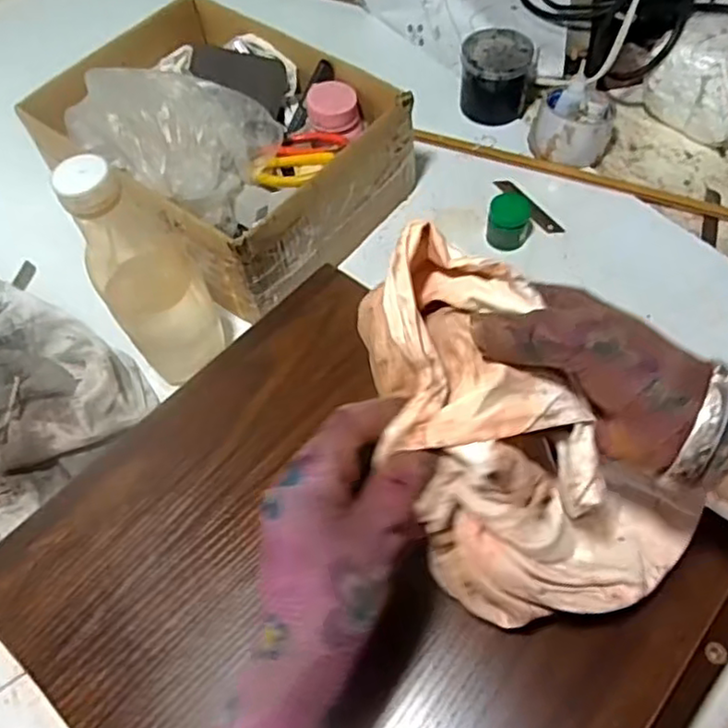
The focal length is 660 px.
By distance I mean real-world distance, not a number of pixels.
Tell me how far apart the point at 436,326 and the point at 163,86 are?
47.9 centimetres

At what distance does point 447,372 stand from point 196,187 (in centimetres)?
40.7

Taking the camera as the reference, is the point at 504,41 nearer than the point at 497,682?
No

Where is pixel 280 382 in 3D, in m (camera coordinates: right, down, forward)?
(-0.062, 0.014, 0.498)

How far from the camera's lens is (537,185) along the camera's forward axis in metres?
0.736

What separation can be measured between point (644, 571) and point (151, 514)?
315 millimetres

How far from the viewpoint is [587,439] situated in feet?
1.043

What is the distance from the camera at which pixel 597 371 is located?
0.955 ft

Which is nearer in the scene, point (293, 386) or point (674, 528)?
point (674, 528)

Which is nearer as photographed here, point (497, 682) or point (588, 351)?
point (588, 351)

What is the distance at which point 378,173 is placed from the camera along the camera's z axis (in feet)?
2.163

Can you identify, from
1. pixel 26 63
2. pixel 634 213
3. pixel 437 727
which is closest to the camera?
pixel 437 727

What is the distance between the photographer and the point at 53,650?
411mm

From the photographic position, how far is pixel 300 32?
0.968 meters

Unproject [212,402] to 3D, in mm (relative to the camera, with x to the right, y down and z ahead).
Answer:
(-112, 29, 499)

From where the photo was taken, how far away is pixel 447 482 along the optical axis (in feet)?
1.073

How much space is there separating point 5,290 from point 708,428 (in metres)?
0.645

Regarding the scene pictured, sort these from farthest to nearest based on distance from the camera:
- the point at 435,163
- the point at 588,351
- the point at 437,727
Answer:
1. the point at 435,163
2. the point at 437,727
3. the point at 588,351

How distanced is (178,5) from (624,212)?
0.554 meters

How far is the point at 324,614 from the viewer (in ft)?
0.910

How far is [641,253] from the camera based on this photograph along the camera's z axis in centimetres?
68.1

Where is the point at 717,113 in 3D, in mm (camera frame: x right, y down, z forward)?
(396, -281, 718)

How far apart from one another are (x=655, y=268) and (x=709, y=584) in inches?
15.05
